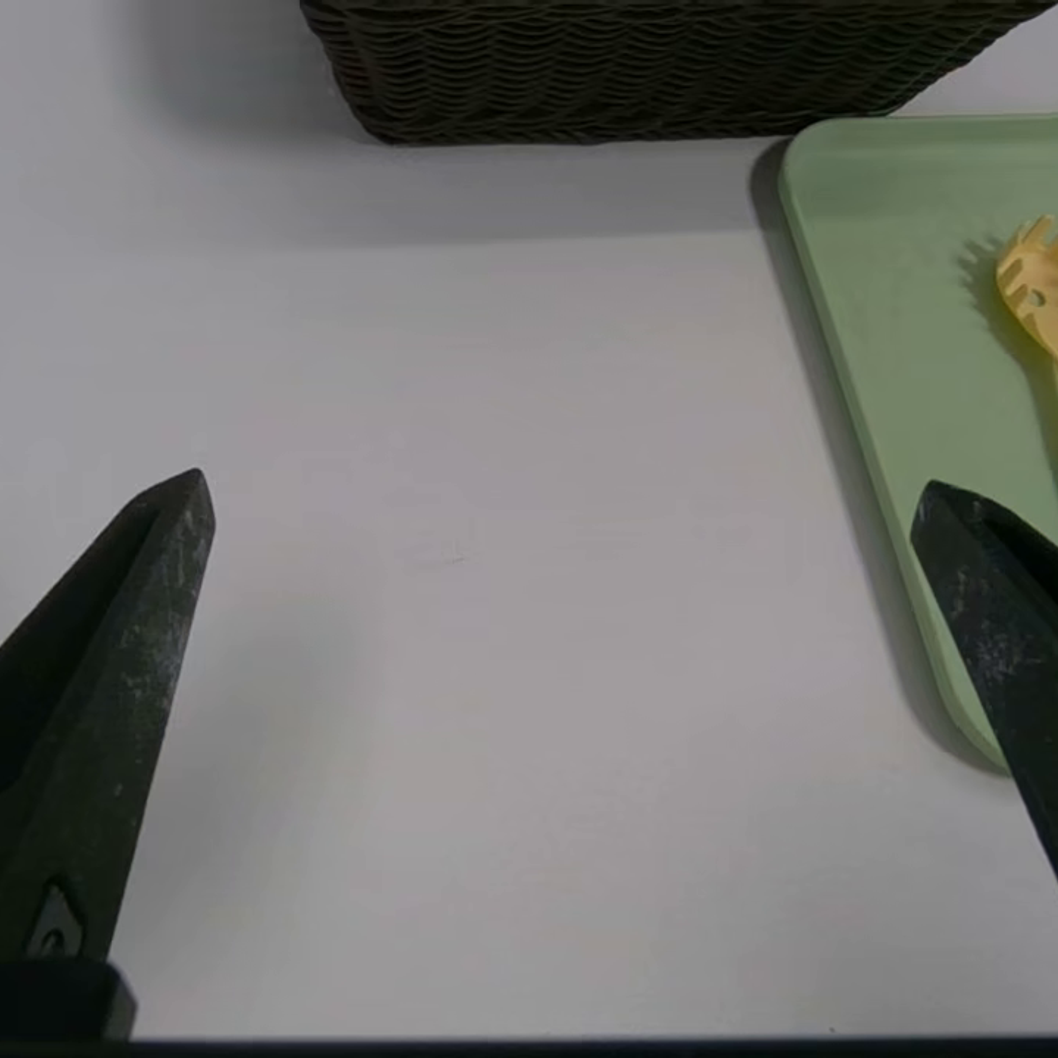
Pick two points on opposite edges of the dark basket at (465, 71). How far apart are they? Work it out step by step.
Real size ≈ 23.3 cm
Edge pixels: (334, 72), (948, 72)
Size in pixels = 948 - 334 = 614 px
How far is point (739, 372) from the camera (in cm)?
34.4
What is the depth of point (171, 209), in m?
0.35
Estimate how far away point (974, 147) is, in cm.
39.7
